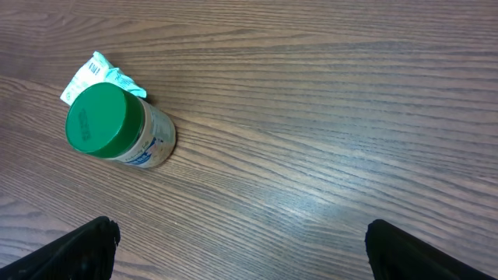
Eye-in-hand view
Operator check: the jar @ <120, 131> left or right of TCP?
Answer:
Left.
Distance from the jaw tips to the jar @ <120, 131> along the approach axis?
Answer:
About 12.1 centimetres.
